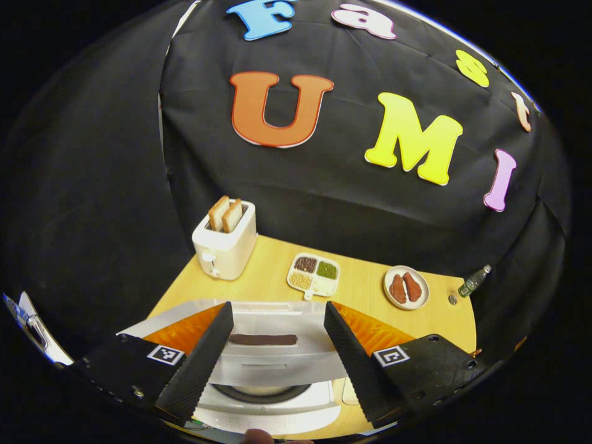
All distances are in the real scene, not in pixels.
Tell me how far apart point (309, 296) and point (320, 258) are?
0.164m

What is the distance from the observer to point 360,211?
2.161ft

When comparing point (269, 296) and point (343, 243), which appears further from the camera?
point (343, 243)

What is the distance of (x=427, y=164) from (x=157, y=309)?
36.42 inches

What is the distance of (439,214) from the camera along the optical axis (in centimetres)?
59.6

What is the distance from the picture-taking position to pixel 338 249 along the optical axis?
760mm

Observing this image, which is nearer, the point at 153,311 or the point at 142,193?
the point at 153,311

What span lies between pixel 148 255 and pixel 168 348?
80.5 cm

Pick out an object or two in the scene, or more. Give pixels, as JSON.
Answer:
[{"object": "rice cooker", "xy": [269, 394]}]

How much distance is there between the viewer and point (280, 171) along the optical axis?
2.037 ft

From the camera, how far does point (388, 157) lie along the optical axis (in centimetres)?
54.9

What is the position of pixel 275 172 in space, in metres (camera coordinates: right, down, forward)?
(-0.067, -0.185, 0.625)

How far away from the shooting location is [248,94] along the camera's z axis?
1.561 ft

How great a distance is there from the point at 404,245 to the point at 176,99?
1048mm

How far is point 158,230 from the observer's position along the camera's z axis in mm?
661

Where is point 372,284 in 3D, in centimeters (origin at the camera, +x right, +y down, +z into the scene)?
(24.8, 22.5, 56.9)

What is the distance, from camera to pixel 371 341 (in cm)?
8.6
